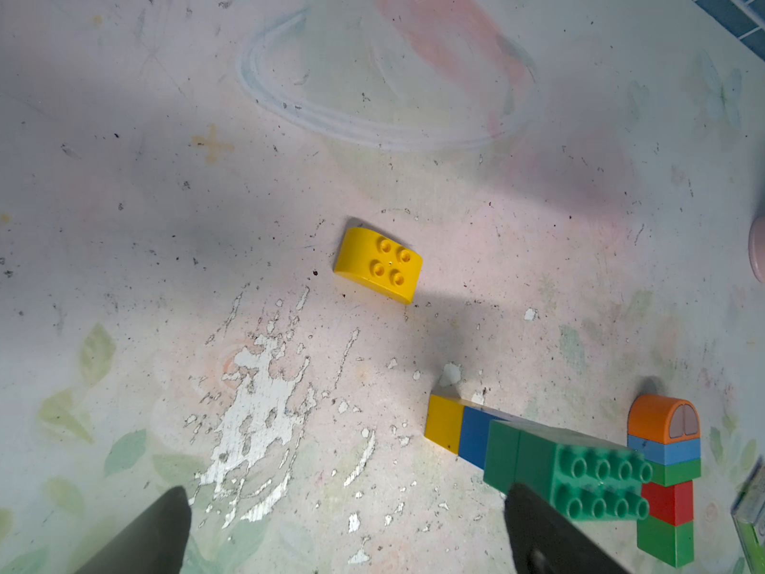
Prompt: Determine the lateral and vertical displacement of the end effector required to align it with the green brick located at (668, 541) in the tool frame. Reply in plain English.
Response: Slide 12.5 inches right and 9.7 inches down.

Prompt: Need to align with the yellow brick located at (377, 264): what's my horizontal and vertical correction? Reply in plain English.
Response: 0.8 inches right and 0.6 inches up to line up with the yellow brick located at (377, 264).

Prompt: How much does the wrist need to advance for the fingertips to be even with the green brick located at (668, 541)? Reply in plain English.
Response: Close to 4.8 inches.

Prompt: How far must the jaws travel forward to reach the level of the yellow brick located at (377, 264)? Reply in plain English.
Response: 5.6 inches forward.

